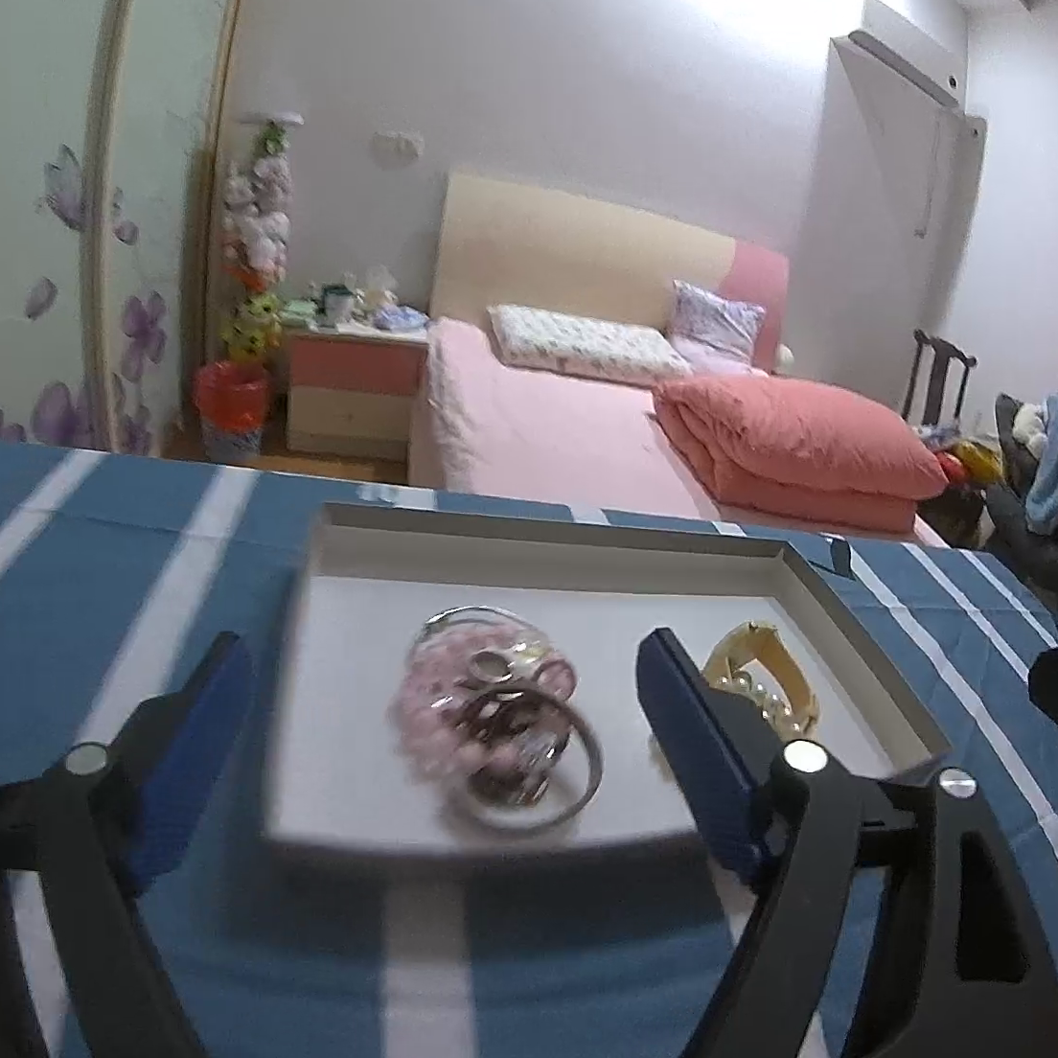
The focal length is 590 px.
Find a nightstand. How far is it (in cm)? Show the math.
Pixel: (355, 380)
Edge pixels: (346, 455), (358, 324)
Span in pixels = sqrt((358 - 346)^2 + (455 - 324)^2) = 132 px
Actual span ≈ 45.7 cm
Distance = focal length * actual span / span in pixels = 590 * 45.7 / 132 = 204.3 cm
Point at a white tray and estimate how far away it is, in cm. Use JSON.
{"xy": [344, 792], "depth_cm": 20.6}
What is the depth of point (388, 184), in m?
1.940
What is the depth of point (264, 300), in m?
1.915
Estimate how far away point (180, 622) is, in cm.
27.3
